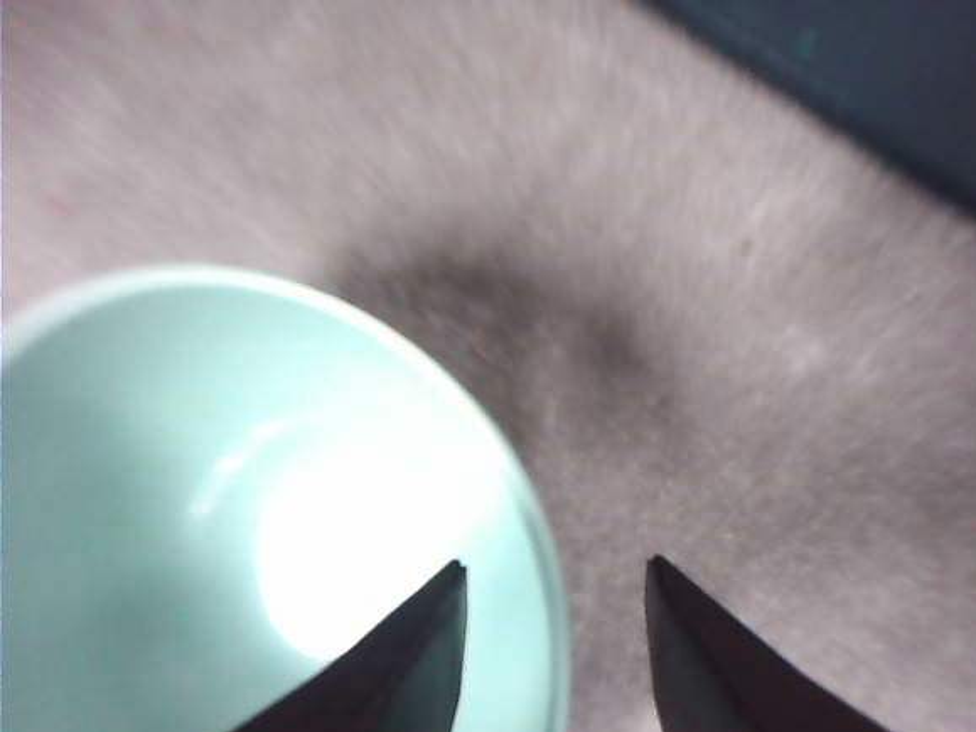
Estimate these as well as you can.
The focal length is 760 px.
Is the dark tray at pixel (944, 102) leftwards compared to the claw? nope
Compute the depth of the teal bowl at pixel (204, 540) in camera coordinates. Its depth is about 16.6 centimeters.
how far sideways is the teal bowl at pixel (204, 540) from the tool tip That's 7.7 centimeters to the left.
How far does the hand need to go straight ahead to be even with the dark tray at pixel (944, 102)? About 5.3 centimeters, forward only.
